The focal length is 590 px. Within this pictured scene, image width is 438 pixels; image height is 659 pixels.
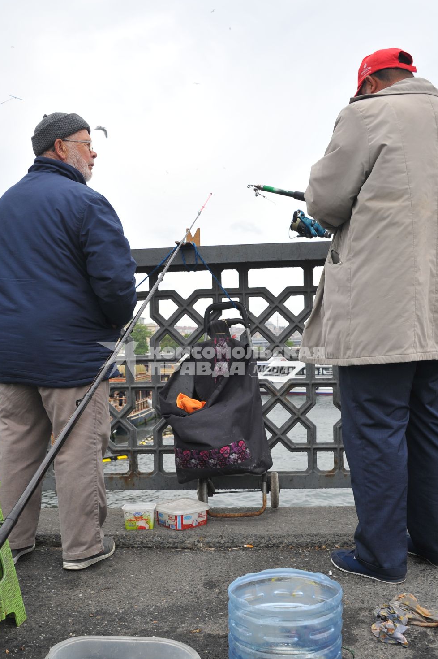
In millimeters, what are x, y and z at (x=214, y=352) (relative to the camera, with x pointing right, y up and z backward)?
(-23, -117, -3004)

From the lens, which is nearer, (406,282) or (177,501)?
(406,282)

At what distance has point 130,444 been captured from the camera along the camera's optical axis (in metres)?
3.31

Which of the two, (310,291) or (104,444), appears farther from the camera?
(310,291)

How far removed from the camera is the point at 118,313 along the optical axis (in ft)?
8.10

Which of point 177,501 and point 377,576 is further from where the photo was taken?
point 177,501

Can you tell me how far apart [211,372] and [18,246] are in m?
1.12

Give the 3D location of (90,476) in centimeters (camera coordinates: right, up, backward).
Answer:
(-52, -59, -233)

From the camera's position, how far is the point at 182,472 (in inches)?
112

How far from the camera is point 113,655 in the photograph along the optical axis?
1.53 metres

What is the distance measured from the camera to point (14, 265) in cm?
243

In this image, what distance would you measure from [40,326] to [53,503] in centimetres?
159

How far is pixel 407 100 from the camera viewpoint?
2.17 metres

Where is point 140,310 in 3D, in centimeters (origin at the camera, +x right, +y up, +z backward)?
(-32, 7, -241)

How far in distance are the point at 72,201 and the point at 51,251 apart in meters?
0.22

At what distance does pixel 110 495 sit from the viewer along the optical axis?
12.2 ft

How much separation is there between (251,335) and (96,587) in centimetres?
159

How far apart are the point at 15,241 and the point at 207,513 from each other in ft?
5.21

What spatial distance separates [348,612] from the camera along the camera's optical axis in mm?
1866

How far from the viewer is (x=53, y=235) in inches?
94.2

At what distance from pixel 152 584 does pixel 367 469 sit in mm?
908
